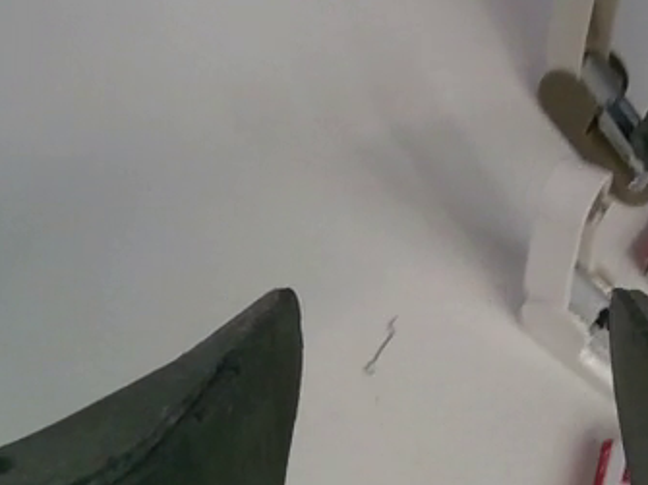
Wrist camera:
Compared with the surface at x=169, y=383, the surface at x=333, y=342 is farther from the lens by 6.5 inches.
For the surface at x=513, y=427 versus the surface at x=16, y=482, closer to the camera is the surface at x=16, y=482.
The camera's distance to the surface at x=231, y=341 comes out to 4.8 inches.
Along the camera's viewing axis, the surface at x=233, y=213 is 10.8 inches out.
